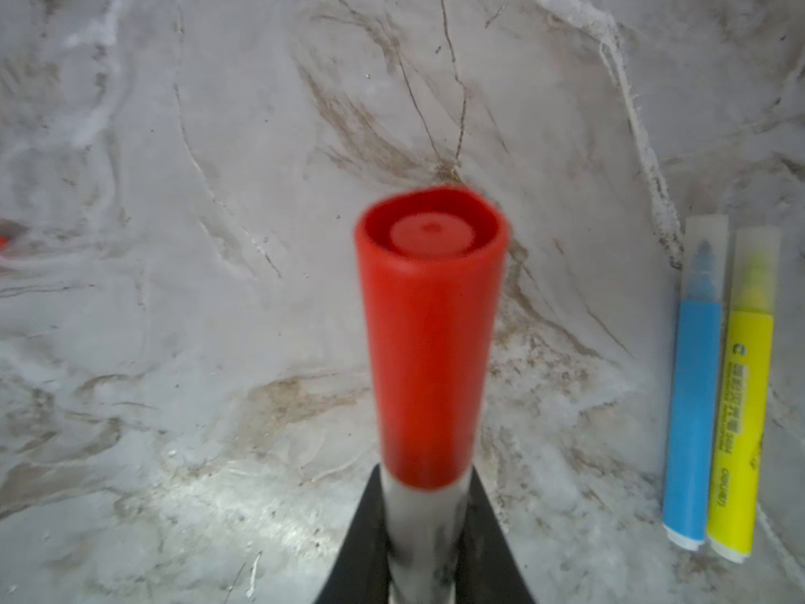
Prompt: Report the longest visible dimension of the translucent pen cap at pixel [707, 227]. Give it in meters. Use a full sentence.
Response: The estimate for the length of the translucent pen cap at pixel [707, 227] is 0.036 meters.

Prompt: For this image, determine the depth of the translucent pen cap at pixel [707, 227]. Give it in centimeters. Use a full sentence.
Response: Along the camera's viewing axis, the translucent pen cap at pixel [707, 227] is 16.0 centimeters out.

